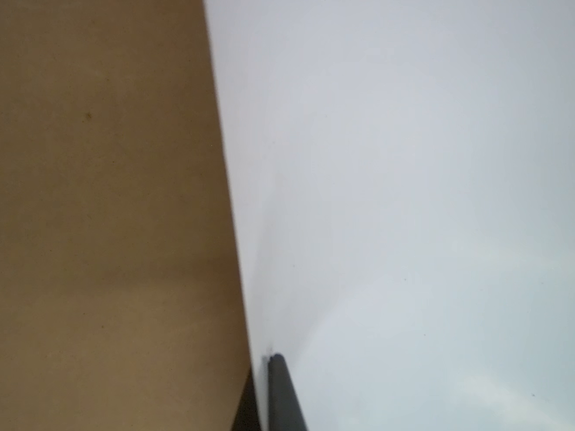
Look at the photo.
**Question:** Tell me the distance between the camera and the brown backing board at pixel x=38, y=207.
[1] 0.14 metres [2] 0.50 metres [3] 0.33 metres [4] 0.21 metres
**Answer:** [1]

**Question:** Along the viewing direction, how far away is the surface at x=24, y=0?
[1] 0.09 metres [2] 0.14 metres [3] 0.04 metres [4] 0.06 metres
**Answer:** [2]

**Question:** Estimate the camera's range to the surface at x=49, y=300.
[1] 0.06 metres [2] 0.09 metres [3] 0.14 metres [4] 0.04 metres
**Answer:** [3]

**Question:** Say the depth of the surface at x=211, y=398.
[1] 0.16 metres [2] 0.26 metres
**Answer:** [1]

